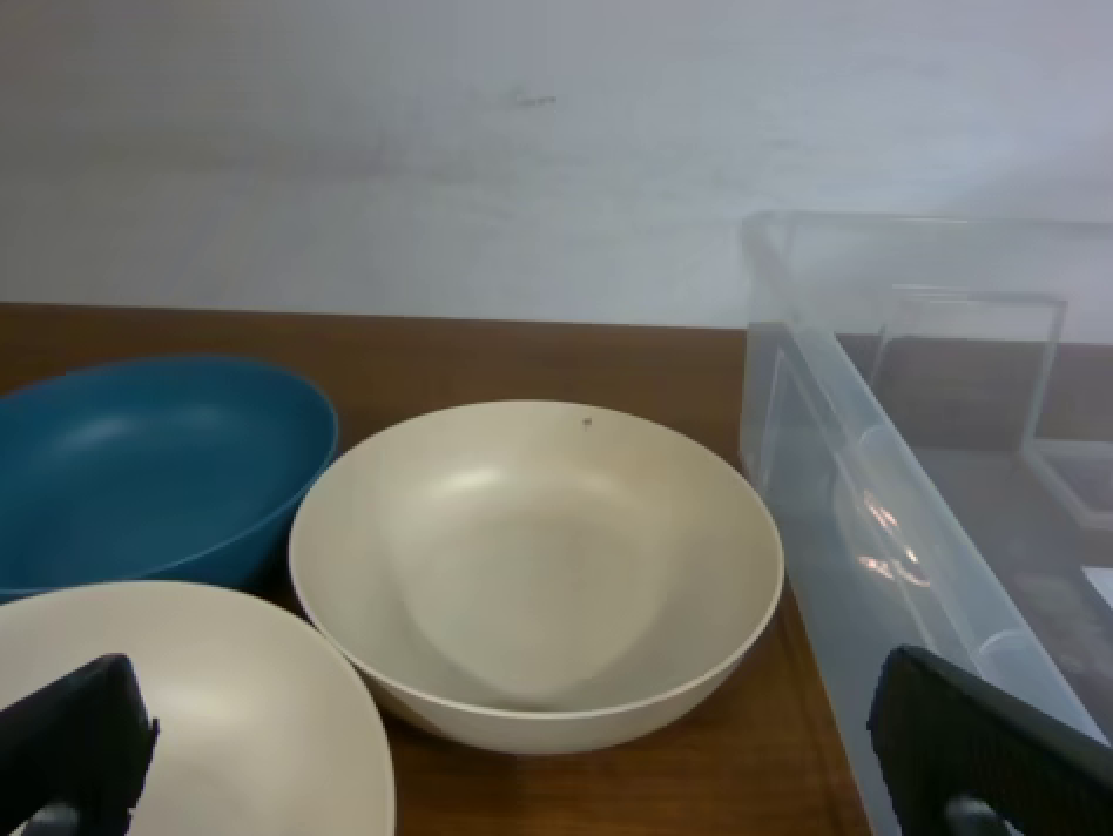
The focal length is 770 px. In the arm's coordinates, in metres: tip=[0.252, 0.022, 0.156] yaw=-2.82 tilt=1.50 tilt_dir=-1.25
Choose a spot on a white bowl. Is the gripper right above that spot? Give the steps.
White bowl: pixel (534, 553)
Going straight down, the gripper lands: below the picture
Offset right in the picture ≈ 0.009 m
Offset up in the picture ≈ 0.225 m
Picture right, in the arm's axes = (cos(yaw), sin(yaw)) = (cos(-2.82), sin(-2.82)) = (-0.949, -0.316)
Picture up, in the arm's axes = (-sin(yaw), cos(yaw)) = (0.316, -0.949)
Move = offset right · picture right + offset up · picture up = 0.009 · (-0.949, -0.316) + 0.225 · (0.316, -0.949) = (0.063, -0.216) m
Goal = tip + move = (0.252, 0.022) + (0.063, -0.216) = (0.315, -0.194) m
Length of the move = √(0.063² + (-0.216)²) = 0.225 m
Lined up (within 0.02 m)? 0.225 ≥ 0.02, so no
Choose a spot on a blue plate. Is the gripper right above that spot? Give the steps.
Blue plate: pixel (132, 470)
Going straight down, the gripper lands: below the picture
Offset right in the picture ≈ -0.216 m
Offset up in the picture ≈ 0.289 m
Picture right, in the arm's axes = (cos(yaw), sin(yaw)) = (cos(-2.82), sin(-2.82)) = (-0.949, -0.316)
Picture up, in the arm's axes = (-sin(yaw), cos(yaw)) = (0.316, -0.949)
Move = offset right · picture right + offset up · picture up = -0.216 · (-0.949, -0.316) + 0.289 · (0.316, -0.949) = (0.296, -0.206) m
Goal = tip + move = (0.252, 0.022) + (0.296, -0.206) = (0.548, -0.184) m
Length of the move = √(0.296² + (-0.206)²) = 0.361 m
Lined up (within 0.02 m)? 0.361 ≥ 0.02, so no
